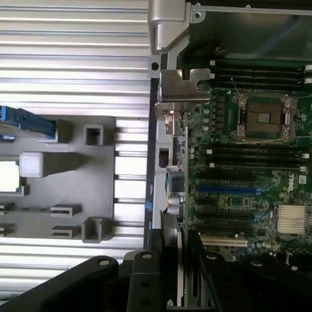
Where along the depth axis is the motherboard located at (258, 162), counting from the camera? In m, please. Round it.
I'd estimate 0.40 m.
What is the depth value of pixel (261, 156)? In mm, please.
I'd estimate 400 mm.
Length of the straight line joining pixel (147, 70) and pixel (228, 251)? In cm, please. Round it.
About 32 cm apart.
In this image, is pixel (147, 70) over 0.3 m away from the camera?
Yes.
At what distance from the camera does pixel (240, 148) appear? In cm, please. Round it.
Around 40 cm.
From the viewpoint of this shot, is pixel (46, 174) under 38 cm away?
Yes.
